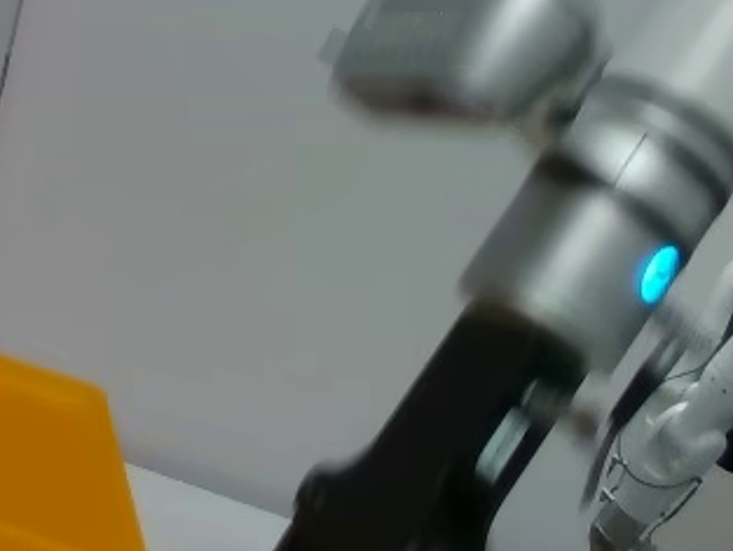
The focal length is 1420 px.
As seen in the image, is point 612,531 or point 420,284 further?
point 612,531

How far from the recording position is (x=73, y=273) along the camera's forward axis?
83.4cm

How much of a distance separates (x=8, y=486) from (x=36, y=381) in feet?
0.137

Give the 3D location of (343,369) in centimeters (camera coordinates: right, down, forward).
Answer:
(-1.3, 5.4, 81.5)

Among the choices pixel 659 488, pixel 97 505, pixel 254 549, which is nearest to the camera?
pixel 97 505

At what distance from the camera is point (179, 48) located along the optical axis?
2.654 ft

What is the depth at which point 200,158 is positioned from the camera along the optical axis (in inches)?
32.07

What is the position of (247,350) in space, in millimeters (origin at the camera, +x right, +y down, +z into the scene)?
(-69, 44, 823)

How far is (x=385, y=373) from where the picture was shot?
812 millimetres

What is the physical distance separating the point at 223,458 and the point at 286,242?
133mm

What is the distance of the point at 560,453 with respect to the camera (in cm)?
80.2

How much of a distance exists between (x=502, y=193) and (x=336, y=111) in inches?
4.06

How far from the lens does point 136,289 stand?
82.9 cm

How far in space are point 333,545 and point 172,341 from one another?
0.388 meters

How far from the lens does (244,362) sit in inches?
32.42

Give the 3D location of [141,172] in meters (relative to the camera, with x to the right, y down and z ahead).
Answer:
(-0.130, -0.060, 0.821)

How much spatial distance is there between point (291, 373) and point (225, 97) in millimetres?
163

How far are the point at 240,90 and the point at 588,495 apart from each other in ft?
0.984

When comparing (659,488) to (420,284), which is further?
(659,488)

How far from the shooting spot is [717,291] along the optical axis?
2152mm

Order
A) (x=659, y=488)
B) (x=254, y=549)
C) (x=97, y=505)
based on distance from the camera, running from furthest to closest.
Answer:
(x=659, y=488) → (x=254, y=549) → (x=97, y=505)

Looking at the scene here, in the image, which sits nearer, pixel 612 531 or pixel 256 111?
pixel 256 111

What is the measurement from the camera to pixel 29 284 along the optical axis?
2.753ft
